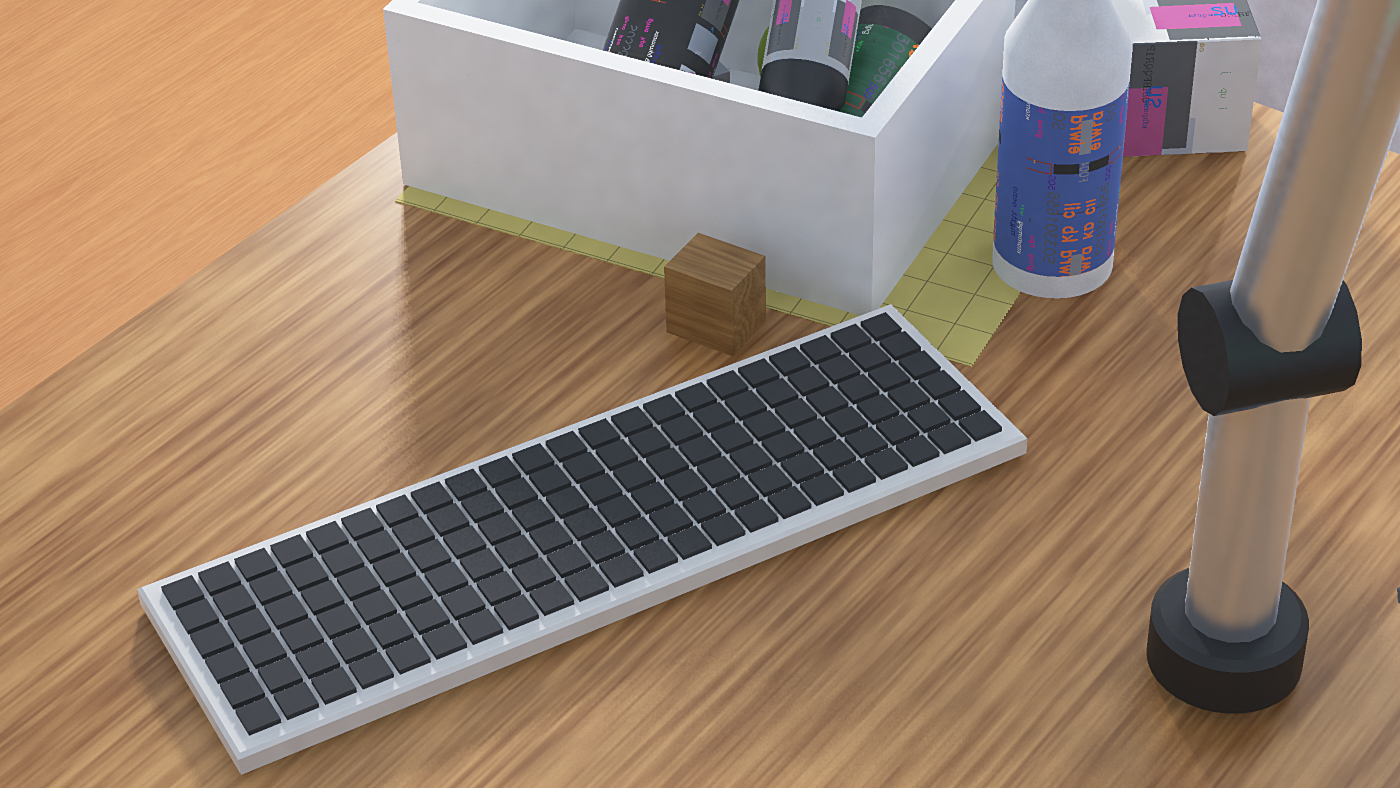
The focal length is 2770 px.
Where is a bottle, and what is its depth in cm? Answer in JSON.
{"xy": [810, 51], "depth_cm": 149.9}
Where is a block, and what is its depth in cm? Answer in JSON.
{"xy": [715, 294], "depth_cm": 147.4}
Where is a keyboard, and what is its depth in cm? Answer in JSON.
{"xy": [568, 533], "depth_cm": 136.9}
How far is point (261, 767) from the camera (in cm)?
127.4
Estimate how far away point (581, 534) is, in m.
1.364
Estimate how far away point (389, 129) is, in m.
3.098
